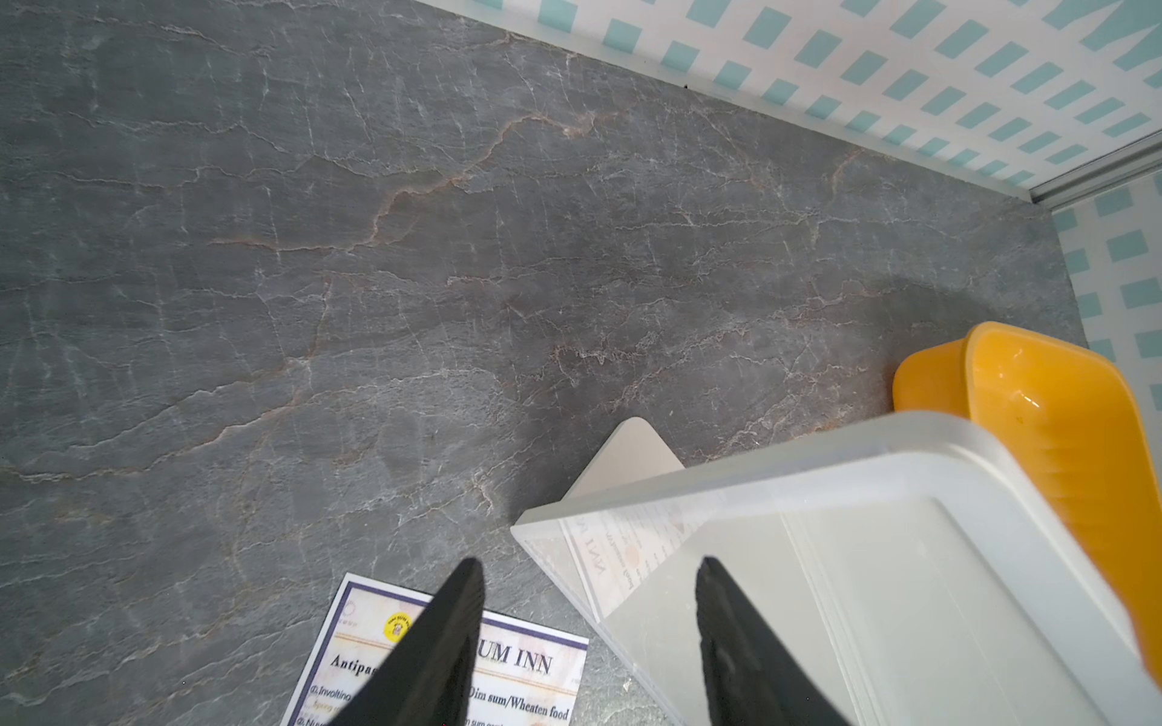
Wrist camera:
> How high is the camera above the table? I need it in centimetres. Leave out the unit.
25.6
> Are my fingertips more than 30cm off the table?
no
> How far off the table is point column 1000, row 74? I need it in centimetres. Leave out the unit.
7.6
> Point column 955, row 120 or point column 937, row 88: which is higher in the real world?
point column 937, row 88
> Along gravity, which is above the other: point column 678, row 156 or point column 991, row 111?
point column 991, row 111
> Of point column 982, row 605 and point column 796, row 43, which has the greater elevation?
point column 982, row 605
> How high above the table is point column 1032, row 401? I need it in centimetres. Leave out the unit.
1.5
